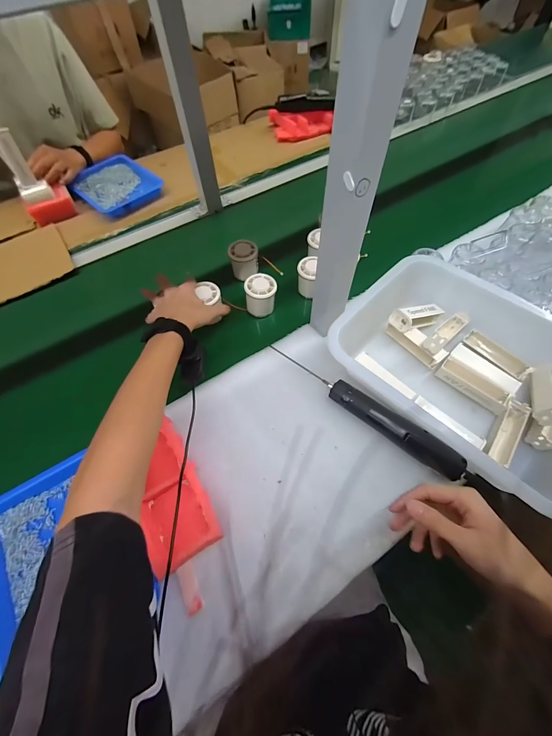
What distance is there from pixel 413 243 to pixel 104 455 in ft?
2.054

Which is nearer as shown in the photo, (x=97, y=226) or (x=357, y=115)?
(x=357, y=115)

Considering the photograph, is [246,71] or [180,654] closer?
[180,654]

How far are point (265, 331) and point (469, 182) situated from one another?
645mm

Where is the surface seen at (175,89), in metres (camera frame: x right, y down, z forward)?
(-0.176, -0.488, 0.522)

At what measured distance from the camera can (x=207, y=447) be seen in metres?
0.431

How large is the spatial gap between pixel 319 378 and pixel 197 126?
0.540 meters

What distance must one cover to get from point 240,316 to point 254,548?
1.244ft

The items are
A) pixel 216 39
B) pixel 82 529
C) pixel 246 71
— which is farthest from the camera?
pixel 216 39

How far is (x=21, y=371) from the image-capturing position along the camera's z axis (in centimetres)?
51.4

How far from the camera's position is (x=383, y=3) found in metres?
0.200

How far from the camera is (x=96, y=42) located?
5.573 feet

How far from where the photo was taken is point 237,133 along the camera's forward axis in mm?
879

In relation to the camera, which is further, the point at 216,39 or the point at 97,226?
the point at 216,39

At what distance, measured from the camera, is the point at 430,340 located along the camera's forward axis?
45.2 centimetres

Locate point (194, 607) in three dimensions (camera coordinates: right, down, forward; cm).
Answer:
(-9.3, 27.4, 34.1)

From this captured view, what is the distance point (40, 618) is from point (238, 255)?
541mm

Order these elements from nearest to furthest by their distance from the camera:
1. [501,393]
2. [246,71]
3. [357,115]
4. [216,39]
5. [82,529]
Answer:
[82,529] < [357,115] < [501,393] < [246,71] < [216,39]

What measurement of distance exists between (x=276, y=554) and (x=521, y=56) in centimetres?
247.7

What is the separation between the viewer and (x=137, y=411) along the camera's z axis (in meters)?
0.321

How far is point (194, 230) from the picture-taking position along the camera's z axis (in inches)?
27.53

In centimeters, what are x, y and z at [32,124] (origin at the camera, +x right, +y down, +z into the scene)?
(-60.4, -60.4, 73.8)

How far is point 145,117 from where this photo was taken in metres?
2.032
